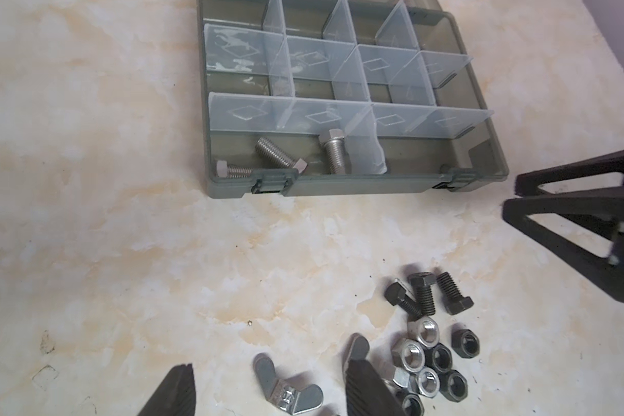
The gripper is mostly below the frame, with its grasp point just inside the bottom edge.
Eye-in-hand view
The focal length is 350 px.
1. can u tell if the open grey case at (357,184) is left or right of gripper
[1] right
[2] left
1
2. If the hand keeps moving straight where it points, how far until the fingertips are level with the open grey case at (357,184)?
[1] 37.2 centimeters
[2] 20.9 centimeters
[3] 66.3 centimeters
2
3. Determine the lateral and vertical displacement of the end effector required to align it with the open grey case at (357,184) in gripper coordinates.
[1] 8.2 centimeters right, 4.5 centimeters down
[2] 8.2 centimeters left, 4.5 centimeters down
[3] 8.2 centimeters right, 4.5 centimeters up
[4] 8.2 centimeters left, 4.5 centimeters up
1
